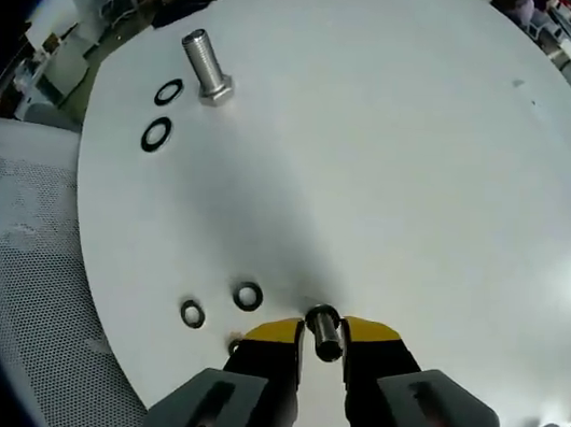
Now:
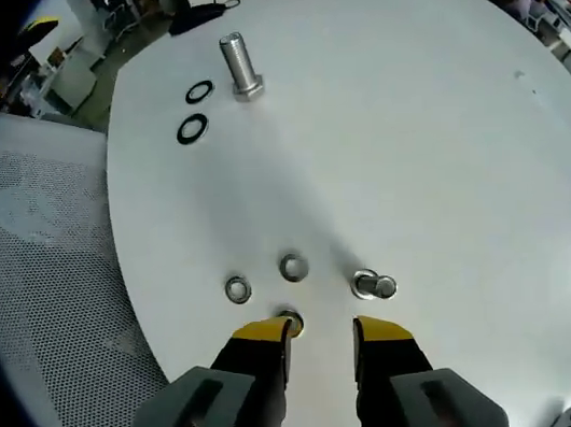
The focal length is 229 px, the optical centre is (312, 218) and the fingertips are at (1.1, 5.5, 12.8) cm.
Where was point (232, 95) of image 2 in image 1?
[198, 97]
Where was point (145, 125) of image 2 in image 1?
[116, 127]
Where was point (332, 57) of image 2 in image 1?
[312, 56]
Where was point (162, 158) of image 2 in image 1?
[127, 165]
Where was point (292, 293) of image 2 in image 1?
[246, 320]
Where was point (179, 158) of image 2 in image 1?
[143, 166]
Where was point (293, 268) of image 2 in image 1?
[247, 297]
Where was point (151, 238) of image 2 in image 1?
[114, 250]
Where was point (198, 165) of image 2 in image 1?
[161, 174]
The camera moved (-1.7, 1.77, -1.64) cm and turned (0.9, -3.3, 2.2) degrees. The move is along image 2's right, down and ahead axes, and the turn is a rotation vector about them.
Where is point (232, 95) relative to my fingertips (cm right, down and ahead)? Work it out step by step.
In image 1: (198, 97)
Lens distortion: too large to triangulate
Depth ~ 18.8 cm
Right of the camera ~ -7.8 cm
Down from the camera ~ -12.0 cm
From the fingertips = (right, down, depth) - fingertips = (-7.8, -12.0, 18.8) - (1.1, 5.5, 12.8) = (-8.9, -17.5, 6.0) cm
Would the fingertips close on that exact spot? no
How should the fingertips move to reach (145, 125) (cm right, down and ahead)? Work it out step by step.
In image 1: (116, 127)
Lens distortion: too large to triangulate
Depth ~ 19.2 cm
Right of the camera ~ -18.9 cm
Down from the camera ~ -10.6 cm
From the fingertips = (right, down, depth) - fingertips = (-18.9, -10.6, 19.2) - (1.1, 5.5, 12.8) = (-20.0, -16.1, 6.4) cm
Would the fingertips close on that exact spot? no
